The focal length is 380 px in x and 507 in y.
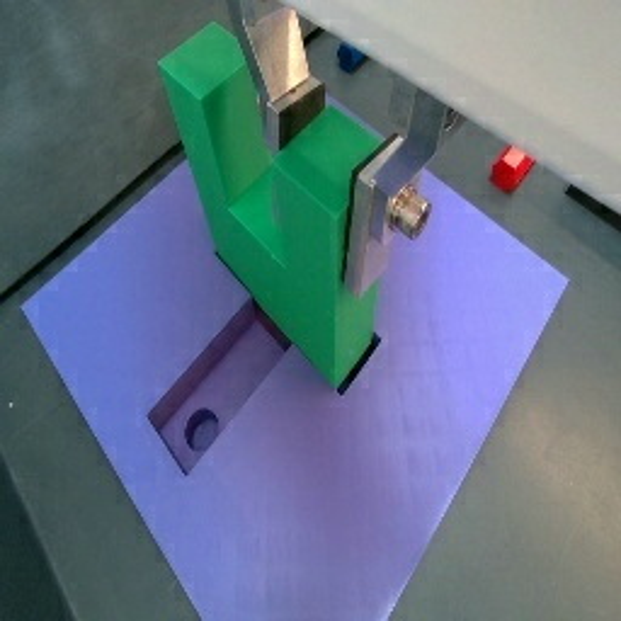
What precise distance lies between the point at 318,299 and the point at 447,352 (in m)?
0.085

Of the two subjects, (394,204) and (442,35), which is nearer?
(442,35)

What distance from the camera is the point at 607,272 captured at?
28.4 cm

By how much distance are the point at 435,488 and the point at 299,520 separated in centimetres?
6.5

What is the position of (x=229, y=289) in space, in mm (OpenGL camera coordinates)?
(-44, 10, -225)

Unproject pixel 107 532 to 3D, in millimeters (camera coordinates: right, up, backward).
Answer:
(-117, -98, -225)

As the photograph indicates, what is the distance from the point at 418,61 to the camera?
0.229 feet

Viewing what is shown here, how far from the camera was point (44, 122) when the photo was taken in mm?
290

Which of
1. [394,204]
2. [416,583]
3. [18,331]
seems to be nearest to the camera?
[394,204]

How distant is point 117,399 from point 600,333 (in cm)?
31.6

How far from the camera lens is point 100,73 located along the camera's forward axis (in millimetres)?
305

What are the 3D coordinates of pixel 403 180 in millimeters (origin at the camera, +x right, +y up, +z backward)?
(29, 29, -111)

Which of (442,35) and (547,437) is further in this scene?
(547,437)

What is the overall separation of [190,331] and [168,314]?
0.016m

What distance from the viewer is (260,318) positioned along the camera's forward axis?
237 millimetres

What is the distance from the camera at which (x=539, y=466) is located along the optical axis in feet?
0.759

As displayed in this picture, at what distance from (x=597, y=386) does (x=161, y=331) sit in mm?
281

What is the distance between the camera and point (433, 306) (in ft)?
0.710

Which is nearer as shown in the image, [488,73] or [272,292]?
[488,73]

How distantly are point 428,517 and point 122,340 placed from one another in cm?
17.4

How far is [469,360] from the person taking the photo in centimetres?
20.3

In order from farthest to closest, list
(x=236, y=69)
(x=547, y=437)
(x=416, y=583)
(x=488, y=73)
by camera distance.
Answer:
(x=547, y=437)
(x=416, y=583)
(x=236, y=69)
(x=488, y=73)

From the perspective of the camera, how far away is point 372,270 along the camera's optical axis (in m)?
0.140
